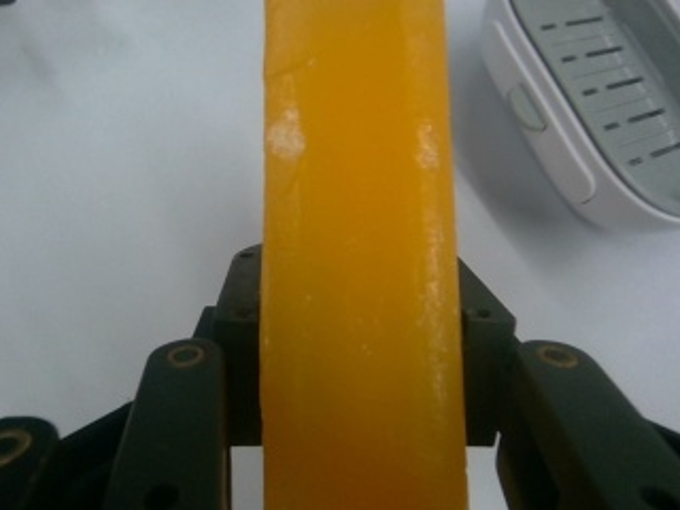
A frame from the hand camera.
(1) Given 90 millimeters, is the orange soap bar at [362, 213] nearer the camera than that? True or false?
Solution: True
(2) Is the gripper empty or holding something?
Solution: The gripper is holding something between its jaws.
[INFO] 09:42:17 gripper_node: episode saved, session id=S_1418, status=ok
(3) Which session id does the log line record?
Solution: S_1418
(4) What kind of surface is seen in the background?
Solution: A plain white surface
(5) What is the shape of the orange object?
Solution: It is a long, straight-sided bar.
